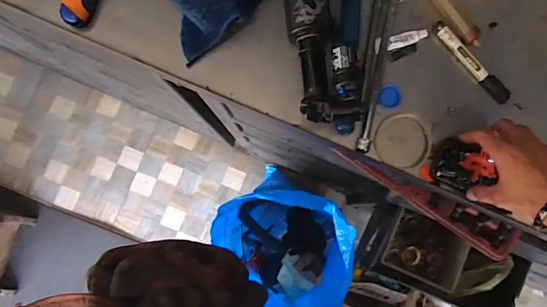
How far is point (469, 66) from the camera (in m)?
0.555
